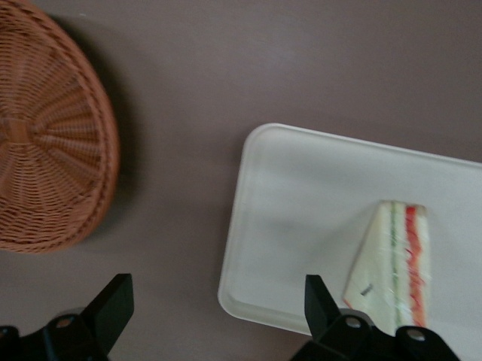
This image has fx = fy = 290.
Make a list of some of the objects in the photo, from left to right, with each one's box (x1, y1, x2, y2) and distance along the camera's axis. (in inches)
1. brown wicker basket: [0, 0, 119, 253], 14.0 in
2. white plastic tray: [218, 124, 482, 361], 13.6 in
3. wrapped sandwich: [343, 201, 430, 335], 11.6 in

